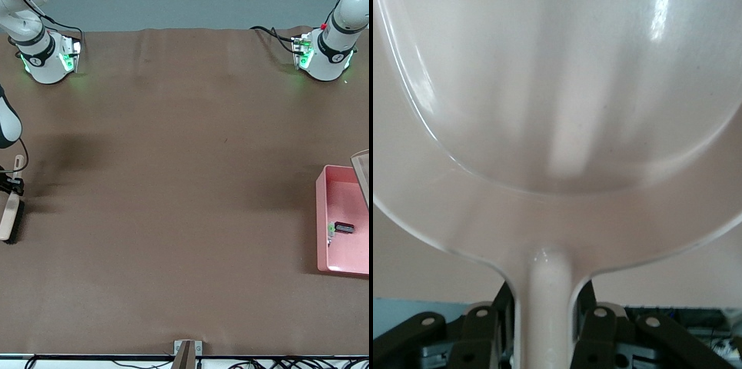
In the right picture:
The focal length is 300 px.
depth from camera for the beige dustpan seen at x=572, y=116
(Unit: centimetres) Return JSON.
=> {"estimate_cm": 17.1}
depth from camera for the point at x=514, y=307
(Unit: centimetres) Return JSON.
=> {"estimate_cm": 13.8}
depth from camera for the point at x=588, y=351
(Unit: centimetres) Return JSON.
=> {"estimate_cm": 8.7}
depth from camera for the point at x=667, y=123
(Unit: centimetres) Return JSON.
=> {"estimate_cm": 16.7}
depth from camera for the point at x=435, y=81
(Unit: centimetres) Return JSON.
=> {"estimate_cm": 17.2}
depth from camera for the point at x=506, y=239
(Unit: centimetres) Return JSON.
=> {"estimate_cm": 16.6}
